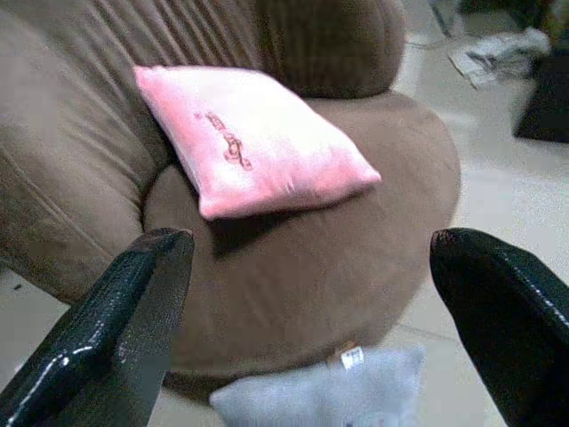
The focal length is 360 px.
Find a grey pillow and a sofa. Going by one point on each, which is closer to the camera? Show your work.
Grey pillow: at (330, 391), depth ≈ 44.3 cm
Sofa: at (293, 284), depth ≈ 48.8 cm
Comparison: 44.3 < 48.8
Answer: grey pillow
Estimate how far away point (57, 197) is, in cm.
42.4
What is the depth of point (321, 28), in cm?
72.7
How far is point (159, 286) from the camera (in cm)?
7.6
